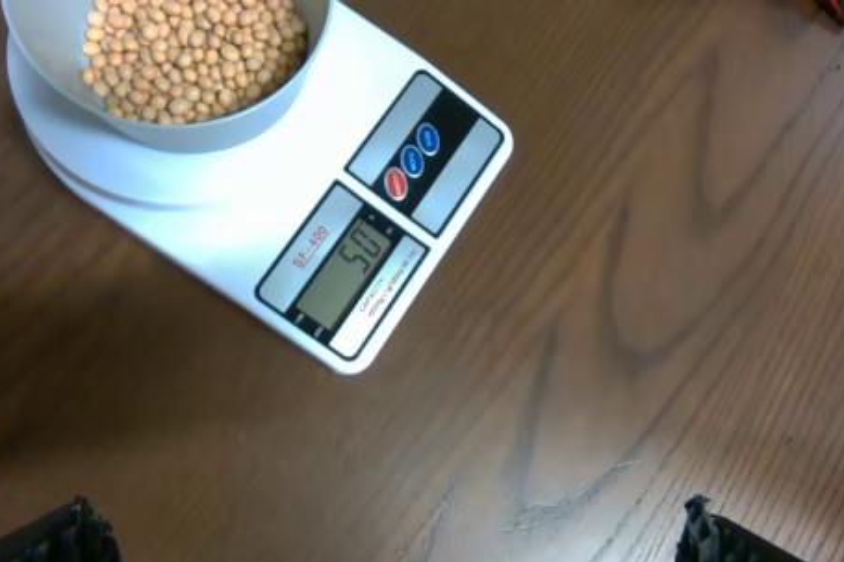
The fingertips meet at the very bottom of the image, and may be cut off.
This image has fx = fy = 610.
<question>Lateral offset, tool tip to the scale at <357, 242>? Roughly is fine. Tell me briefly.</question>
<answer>Estimate: 2 centimetres left.</answer>
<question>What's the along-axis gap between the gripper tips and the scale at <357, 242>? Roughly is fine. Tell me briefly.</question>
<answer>About 20 centimetres along the axis.</answer>
